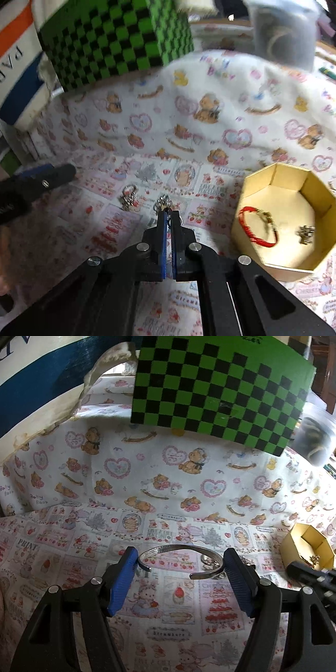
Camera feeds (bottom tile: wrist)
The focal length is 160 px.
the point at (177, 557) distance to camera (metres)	0.192
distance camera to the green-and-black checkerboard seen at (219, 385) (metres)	0.105
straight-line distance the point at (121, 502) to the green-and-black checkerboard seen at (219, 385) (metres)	0.202
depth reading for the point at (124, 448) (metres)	0.177
